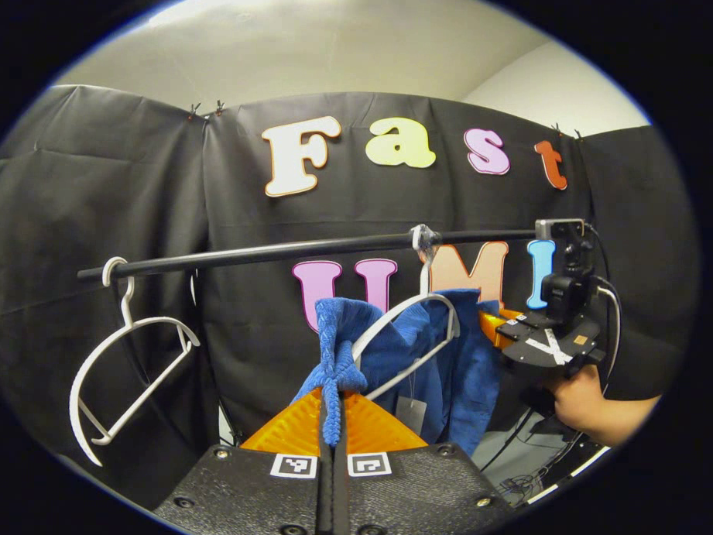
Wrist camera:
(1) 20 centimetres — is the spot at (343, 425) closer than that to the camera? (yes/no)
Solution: yes
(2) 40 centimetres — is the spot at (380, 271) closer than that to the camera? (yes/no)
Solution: no
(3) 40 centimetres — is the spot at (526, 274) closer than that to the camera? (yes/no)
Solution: no
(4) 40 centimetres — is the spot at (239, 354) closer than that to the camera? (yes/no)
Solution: no
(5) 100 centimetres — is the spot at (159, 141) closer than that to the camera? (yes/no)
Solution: yes
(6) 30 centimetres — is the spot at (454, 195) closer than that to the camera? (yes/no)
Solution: no
